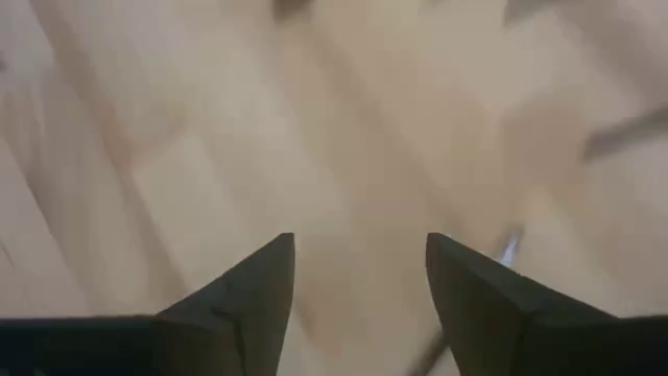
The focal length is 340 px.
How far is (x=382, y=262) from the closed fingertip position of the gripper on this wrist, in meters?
0.066

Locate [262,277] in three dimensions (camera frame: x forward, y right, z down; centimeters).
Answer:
(7.3, -1.5, 1.9)

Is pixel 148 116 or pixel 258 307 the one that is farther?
pixel 148 116

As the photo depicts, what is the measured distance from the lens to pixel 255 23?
18.9 cm

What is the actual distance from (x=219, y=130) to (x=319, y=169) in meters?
0.059

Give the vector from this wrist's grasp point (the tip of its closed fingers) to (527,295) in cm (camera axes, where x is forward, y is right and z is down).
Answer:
(-4.3, 2.8, 0.2)

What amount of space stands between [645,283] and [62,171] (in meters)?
0.308

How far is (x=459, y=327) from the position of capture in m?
0.084

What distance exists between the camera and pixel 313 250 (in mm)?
173

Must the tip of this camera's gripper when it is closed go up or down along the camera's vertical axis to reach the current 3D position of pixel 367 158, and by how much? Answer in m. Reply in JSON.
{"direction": "up", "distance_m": 0.035}

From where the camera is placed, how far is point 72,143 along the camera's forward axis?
187mm

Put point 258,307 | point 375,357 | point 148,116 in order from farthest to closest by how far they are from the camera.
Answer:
1. point 148,116
2. point 375,357
3. point 258,307

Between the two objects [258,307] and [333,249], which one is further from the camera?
[333,249]

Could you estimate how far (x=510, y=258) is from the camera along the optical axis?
0.167m

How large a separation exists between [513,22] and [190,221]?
0.668 ft

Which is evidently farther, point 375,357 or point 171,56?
point 171,56

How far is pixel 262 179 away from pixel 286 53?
7.1 centimetres

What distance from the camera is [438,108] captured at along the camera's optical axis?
178mm

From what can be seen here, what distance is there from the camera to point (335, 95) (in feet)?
0.597

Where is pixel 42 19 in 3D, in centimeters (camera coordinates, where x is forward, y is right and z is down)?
(19.7, -17.0, -10.0)

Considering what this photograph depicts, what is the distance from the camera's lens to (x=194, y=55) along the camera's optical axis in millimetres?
189

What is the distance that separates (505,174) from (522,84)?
0.050 metres

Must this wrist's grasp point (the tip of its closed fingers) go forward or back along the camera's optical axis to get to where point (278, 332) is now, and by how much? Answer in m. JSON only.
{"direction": "back", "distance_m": 0.024}

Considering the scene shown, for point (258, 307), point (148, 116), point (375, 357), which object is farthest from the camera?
point (148, 116)

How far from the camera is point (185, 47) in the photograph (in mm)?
190

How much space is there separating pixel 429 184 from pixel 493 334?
110 millimetres

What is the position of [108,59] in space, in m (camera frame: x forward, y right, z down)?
(0.192, -0.128, -0.075)
